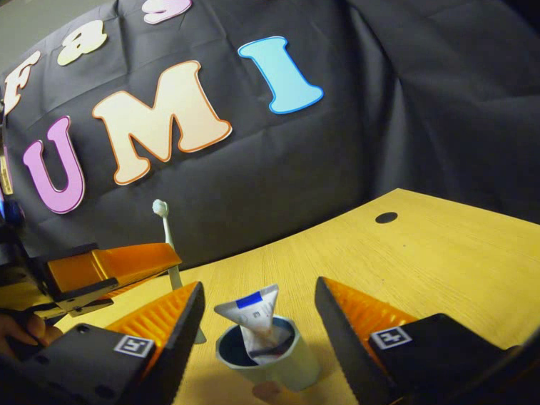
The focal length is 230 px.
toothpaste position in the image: (x=259, y=324)
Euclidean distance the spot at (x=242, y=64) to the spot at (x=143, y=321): 771mm
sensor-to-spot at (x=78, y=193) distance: 517mm
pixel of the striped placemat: Striped placemat not found
